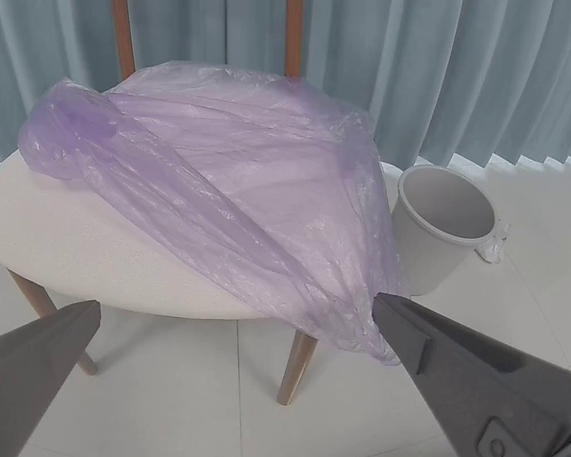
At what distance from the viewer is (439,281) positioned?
2.111 ft

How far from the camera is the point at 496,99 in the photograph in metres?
0.86

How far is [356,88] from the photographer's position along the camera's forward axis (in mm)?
734

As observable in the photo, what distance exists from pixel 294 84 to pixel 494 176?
1067 millimetres

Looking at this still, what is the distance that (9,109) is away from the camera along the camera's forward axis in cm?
59.6

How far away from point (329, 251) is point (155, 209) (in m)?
0.13

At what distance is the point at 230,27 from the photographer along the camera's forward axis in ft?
1.73

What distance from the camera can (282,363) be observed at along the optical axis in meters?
0.57

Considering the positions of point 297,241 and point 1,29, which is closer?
point 297,241

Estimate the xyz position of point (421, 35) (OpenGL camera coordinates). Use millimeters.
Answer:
(388, 486, -664)

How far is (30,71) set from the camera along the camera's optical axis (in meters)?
0.52

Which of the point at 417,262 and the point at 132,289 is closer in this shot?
the point at 132,289

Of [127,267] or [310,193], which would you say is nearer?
[127,267]

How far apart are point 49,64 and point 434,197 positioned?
3.434 feet

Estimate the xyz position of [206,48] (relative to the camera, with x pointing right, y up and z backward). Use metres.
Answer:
(-0.164, 0.389, -0.551)

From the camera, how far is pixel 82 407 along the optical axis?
1.461ft

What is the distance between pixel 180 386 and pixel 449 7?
1.03m

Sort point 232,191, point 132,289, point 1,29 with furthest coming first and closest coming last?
point 1,29 → point 232,191 → point 132,289

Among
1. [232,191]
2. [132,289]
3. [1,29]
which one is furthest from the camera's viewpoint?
[1,29]

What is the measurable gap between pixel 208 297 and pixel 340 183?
5.54 inches

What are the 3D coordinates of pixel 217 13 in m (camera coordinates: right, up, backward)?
(-0.131, 0.441, -0.499)

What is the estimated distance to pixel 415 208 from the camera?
0.71 m

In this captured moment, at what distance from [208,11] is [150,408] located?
785 millimetres
